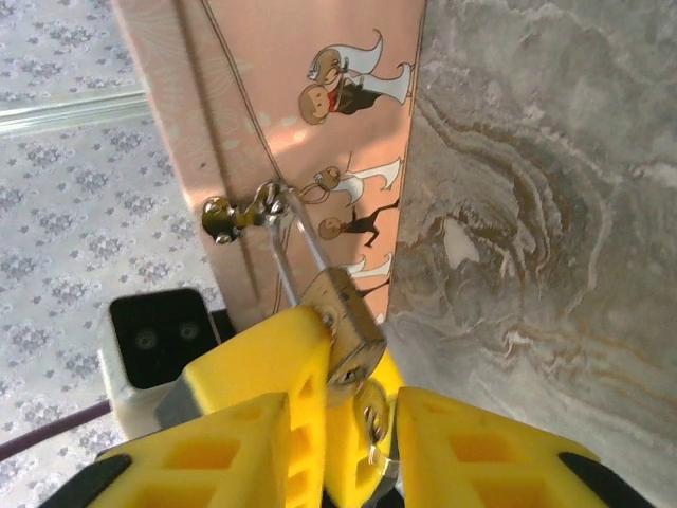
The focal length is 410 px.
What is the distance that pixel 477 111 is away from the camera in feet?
0.373

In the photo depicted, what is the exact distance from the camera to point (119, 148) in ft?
2.287

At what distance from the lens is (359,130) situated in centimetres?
14.6

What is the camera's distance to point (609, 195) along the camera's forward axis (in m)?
0.080

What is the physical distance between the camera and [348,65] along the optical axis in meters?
0.130

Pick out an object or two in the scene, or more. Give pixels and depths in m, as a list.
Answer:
- key [371, 416]: 0.118 m
- padlock [340, 306]: 0.107 m

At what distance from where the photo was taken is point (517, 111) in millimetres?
98

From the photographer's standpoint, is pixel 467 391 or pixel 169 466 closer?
pixel 169 466

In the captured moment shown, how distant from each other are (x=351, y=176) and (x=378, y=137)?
1.8 cm

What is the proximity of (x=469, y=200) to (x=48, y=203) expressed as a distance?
2.433 feet

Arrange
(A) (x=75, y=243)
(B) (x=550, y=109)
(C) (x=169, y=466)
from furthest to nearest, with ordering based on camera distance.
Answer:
(A) (x=75, y=243) → (B) (x=550, y=109) → (C) (x=169, y=466)

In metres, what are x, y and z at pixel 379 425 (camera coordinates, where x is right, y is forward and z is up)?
(0.011, 0.119, -0.050)

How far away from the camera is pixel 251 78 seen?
0.120 metres

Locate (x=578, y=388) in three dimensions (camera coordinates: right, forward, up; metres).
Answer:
(0.059, 0.102, -0.033)

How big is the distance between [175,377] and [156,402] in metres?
0.011

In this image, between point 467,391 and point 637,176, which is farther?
point 467,391

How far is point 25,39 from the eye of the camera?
0.549m

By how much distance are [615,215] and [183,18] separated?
106 millimetres
